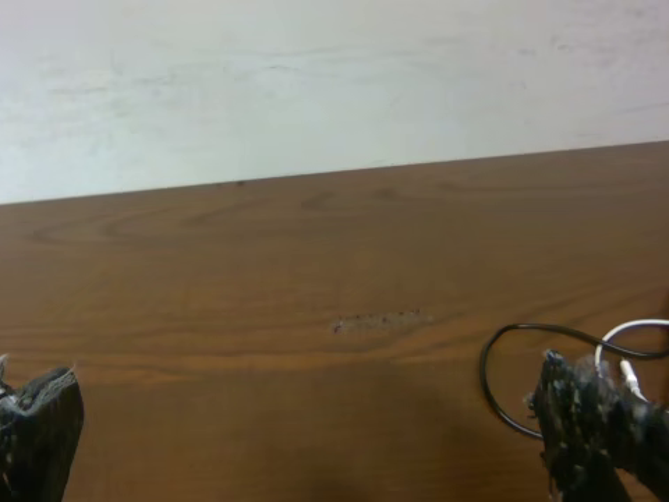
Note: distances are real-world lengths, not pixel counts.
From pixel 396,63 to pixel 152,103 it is 30.1 cm.
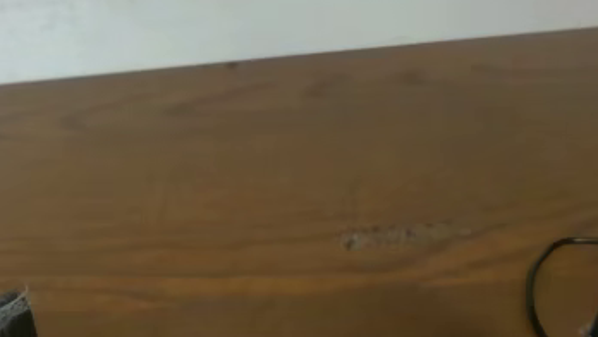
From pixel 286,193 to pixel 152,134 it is 15.8 cm.
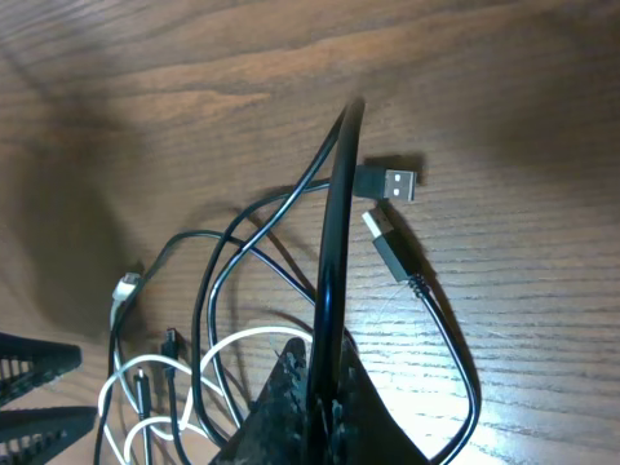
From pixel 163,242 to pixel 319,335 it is 18.7 cm.
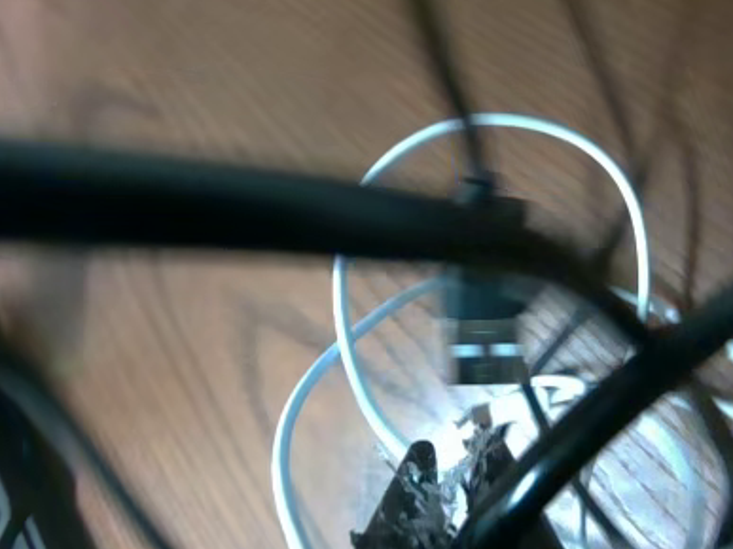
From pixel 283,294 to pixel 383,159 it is 7.1 cm.
